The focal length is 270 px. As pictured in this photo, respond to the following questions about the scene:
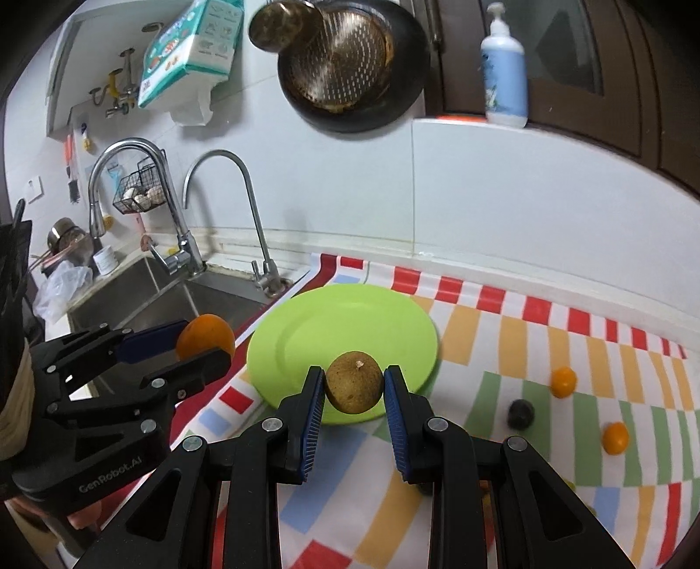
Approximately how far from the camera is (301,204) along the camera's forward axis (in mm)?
447

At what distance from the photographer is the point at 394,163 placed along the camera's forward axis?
33.6cm

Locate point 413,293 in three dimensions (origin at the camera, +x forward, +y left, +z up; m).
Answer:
(0.398, -0.088, 0.012)

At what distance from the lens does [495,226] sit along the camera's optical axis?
32.2cm

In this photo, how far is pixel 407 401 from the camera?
0.287ft

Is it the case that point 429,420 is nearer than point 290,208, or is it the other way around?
point 429,420

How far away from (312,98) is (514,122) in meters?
0.266

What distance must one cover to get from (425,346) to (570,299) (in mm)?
245

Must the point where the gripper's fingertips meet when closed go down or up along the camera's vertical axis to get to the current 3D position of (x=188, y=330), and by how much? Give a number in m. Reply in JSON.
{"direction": "up", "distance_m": 0.019}

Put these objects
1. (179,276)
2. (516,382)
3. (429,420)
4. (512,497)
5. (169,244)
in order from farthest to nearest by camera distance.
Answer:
(169,244) > (179,276) > (516,382) > (429,420) > (512,497)

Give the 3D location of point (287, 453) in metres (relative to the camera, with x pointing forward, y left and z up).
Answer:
(0.065, 0.019, -0.042)

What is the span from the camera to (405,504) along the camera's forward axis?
166mm

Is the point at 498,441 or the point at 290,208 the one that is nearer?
the point at 498,441

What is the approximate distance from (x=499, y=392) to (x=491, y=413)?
0.094 ft

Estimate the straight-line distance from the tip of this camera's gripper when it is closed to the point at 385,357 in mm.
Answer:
168

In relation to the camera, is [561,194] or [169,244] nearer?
[561,194]

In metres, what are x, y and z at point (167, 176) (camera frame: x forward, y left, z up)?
(0.428, 0.399, 0.267)

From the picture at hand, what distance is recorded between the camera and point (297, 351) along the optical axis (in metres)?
0.311

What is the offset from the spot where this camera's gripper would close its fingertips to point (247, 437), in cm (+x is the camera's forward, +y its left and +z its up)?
(-6.3, 3.2, -0.3)

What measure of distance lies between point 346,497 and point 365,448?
49 mm

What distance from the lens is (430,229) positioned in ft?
1.220

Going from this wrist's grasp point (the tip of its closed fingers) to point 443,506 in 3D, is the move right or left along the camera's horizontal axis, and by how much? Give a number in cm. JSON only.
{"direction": "right", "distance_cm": 1.8}

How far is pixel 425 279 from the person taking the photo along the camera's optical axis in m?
0.393

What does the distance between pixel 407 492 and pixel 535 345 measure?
234 millimetres

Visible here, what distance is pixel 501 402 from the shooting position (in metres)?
0.230

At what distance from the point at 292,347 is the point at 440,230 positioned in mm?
259

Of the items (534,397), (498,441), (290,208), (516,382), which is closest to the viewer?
(498,441)
